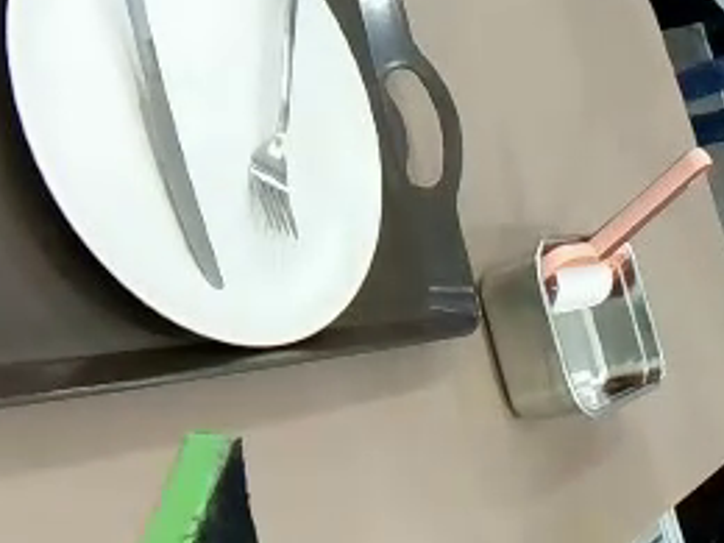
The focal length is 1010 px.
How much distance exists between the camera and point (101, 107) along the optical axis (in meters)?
0.447

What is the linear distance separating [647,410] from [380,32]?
433 mm

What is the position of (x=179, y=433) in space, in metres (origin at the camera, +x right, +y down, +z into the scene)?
(-0.084, 0.074, 0.456)

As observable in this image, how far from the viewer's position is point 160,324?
45.9cm

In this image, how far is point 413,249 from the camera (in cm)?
63.9

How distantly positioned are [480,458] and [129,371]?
286 millimetres

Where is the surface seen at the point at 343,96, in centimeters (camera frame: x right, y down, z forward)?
(-1.2, -10.3, 59.1)

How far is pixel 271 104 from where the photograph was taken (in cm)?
54.6

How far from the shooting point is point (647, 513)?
32.07 inches

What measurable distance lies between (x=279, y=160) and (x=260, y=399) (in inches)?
5.01

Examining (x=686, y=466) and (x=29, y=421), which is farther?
(x=686, y=466)

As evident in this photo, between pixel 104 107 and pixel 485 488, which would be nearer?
pixel 104 107

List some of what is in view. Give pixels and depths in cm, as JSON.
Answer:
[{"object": "plate", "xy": [218, 18], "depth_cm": 52.7}]

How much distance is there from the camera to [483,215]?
734 mm

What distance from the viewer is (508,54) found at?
84.9 centimetres

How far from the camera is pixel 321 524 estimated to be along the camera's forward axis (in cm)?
51.1

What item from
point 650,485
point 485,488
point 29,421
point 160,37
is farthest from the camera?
point 650,485

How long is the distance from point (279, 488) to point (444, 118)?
0.292 meters
